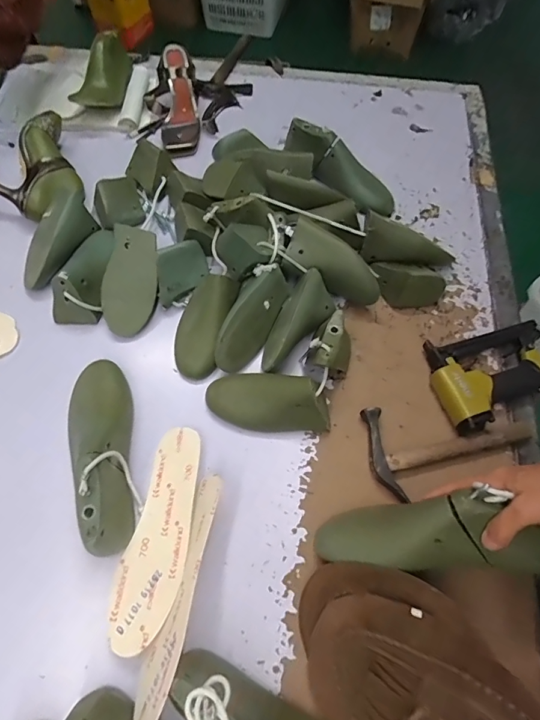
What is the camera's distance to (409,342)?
0.67 m

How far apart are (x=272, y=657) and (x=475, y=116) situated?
42.91 inches

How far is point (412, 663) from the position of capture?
1.372 ft

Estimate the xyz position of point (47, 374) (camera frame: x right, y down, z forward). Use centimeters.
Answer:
(-33.3, 2.2, 63.1)

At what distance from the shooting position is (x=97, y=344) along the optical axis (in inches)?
25.71

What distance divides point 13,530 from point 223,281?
1.413 ft

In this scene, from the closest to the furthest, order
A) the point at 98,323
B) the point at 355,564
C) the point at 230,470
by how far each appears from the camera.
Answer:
the point at 355,564
the point at 230,470
the point at 98,323

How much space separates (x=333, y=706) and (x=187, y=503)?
264mm

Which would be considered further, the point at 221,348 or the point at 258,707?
the point at 221,348

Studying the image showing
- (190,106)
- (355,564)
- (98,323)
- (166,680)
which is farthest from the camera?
(190,106)

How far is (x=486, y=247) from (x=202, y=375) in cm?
55.5

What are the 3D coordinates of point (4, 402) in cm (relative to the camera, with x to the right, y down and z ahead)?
(-38.0, 6.2, 60.4)

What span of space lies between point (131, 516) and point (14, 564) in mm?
156

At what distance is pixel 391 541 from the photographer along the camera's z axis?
1.550 feet

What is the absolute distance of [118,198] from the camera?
2.416 ft

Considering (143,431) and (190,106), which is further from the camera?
(190,106)

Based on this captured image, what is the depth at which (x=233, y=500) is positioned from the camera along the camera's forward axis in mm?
552

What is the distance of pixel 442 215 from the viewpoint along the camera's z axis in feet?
2.60

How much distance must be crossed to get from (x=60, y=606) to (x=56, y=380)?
0.986 feet

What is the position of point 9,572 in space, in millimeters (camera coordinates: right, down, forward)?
(-323, 264, 524)

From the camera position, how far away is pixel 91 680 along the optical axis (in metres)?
0.47

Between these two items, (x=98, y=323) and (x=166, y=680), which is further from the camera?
(x=98, y=323)

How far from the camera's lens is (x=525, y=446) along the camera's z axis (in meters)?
0.58
